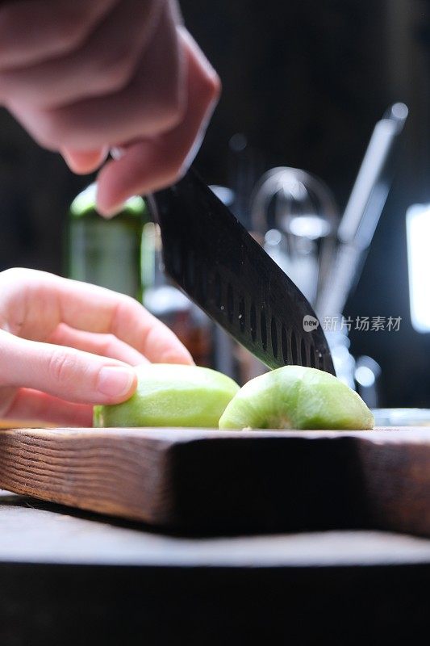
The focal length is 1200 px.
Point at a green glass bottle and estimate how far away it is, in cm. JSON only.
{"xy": [106, 244], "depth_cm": 105.2}
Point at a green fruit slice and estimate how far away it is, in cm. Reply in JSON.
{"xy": [297, 403], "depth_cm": 54.1}
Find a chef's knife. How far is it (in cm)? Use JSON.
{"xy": [235, 277], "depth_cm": 61.7}
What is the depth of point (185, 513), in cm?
47.0
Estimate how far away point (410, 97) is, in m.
1.524
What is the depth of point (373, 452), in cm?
47.5
